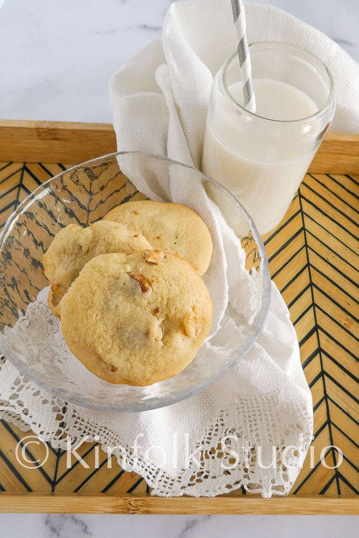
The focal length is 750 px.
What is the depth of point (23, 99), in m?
0.588
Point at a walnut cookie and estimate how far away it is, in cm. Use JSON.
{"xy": [136, 317], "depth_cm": 39.7}
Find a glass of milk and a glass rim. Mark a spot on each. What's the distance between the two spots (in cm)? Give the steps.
Glass of milk: pixel (268, 132), depth ≈ 42.2 cm
Glass rim: pixel (282, 47), depth ≈ 44.8 cm
Gap in the image plane ≈ 5.6 cm
Depth gap = 44.8 - 42.2 = 2.6 cm
Distance = sqrt(gap in the image plane^2 + depth gap^2) = sqrt(5.6^2 + 2.6^2) = 6.2 cm
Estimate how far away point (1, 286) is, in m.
0.440
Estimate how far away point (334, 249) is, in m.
0.514
